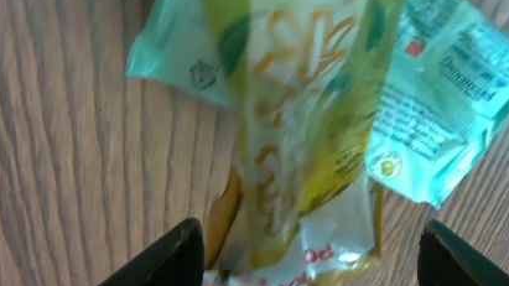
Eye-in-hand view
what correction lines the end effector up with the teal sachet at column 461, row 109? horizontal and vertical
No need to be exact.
5 centimeters to the right / 2 centimeters up
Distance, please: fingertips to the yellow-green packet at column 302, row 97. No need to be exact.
4 centimeters
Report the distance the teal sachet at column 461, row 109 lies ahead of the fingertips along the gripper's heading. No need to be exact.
4 centimeters
